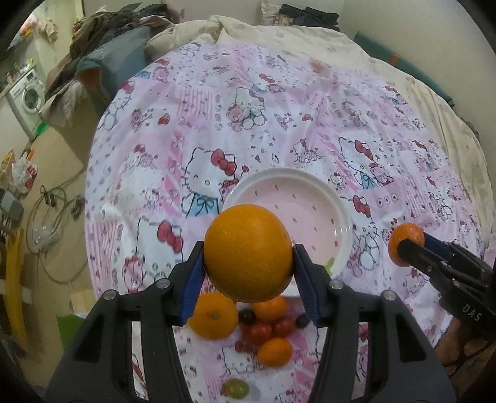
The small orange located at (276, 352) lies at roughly 17.1 cm from the camera.
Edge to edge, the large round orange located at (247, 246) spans 5.0 cm.
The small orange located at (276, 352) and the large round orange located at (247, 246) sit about 17.8 cm from each other.
